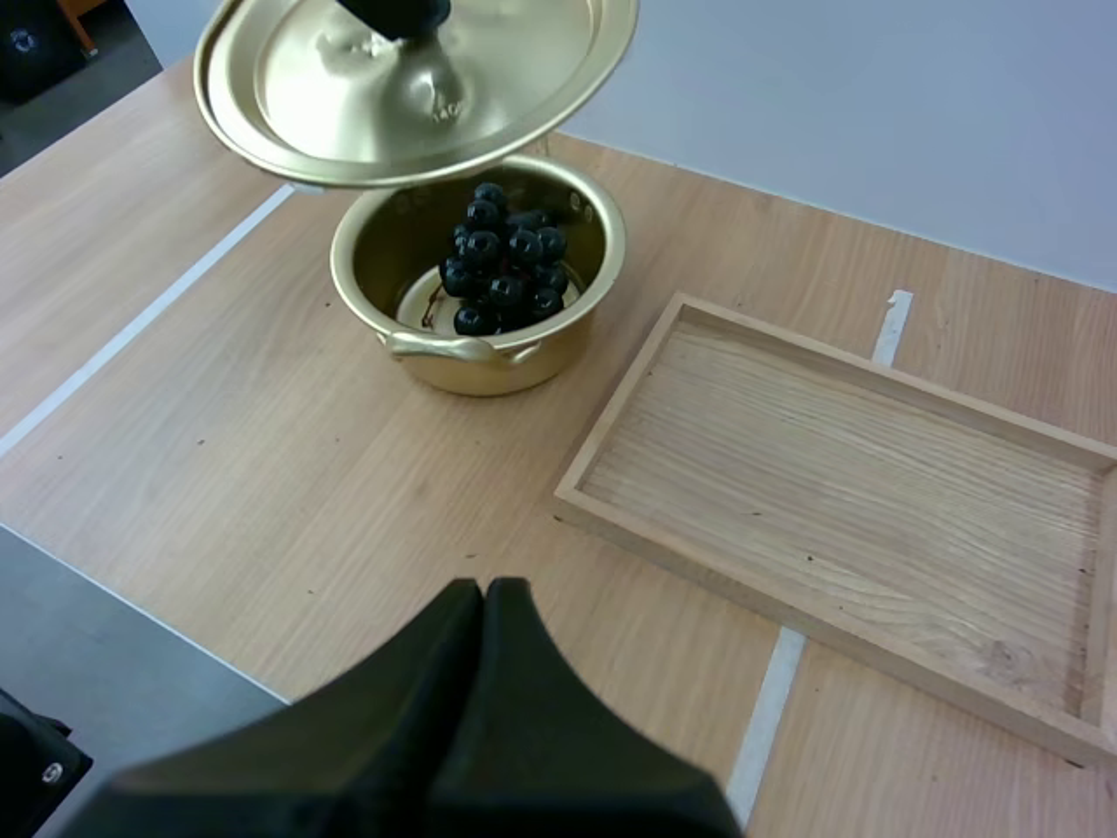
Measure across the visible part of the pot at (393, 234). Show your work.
Real size: about 14.8 cm
Edges: (357, 314), (624, 244)
Apparent size = sqrt((624 - 357)^2 + (314 - 244)^2) = 276 px
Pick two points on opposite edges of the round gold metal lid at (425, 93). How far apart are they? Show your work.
Real size: about 14.6 cm
Edges: (198, 93), (592, 93)
Apparent size = 592 - 198 = 394 px
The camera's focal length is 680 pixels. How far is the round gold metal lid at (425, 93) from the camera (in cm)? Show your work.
Distance from the camera = focal length * real size / apparent size = 680 * 14.6 / 394 = 25.2 cm
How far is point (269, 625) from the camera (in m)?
0.334
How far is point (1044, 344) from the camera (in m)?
0.419
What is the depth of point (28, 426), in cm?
40.5
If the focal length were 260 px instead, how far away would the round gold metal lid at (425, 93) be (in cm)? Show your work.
Distance from the camera = focal length * real size / apparent size = 260 * 14.6 / 394 = 9.6 cm
